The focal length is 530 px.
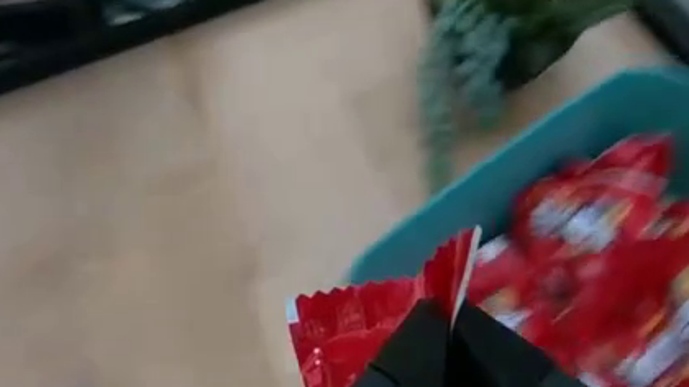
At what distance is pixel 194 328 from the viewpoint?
0.961 ft

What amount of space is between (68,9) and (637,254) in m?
0.390

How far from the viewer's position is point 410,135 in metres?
0.335

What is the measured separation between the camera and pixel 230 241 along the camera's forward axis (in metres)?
0.316

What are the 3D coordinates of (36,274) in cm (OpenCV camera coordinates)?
(-18.0, 4.8, 32.5)

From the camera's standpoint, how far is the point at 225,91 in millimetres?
375

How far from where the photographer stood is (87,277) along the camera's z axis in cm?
31.9

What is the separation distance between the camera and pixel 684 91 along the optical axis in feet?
0.781

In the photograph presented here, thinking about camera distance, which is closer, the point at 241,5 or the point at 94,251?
the point at 94,251

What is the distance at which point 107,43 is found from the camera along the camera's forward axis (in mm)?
402

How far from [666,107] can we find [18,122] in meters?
0.406

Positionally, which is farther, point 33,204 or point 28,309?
point 33,204

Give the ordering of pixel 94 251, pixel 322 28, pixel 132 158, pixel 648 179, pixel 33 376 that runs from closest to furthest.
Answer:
1. pixel 648 179
2. pixel 33 376
3. pixel 94 251
4. pixel 132 158
5. pixel 322 28

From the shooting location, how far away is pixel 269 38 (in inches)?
15.54

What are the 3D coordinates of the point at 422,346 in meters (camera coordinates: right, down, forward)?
(0.012, 0.023, 0.079)

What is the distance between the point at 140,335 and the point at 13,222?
122mm

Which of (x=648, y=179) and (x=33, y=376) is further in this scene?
(x=33, y=376)

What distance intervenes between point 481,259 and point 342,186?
4.16 inches

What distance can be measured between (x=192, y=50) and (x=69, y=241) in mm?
159

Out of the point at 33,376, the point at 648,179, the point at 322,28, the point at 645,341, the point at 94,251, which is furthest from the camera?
the point at 322,28

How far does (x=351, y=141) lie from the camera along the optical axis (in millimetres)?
339

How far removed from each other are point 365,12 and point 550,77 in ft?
0.466

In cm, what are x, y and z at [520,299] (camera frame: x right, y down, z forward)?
(8.0, 4.8, 23.1)
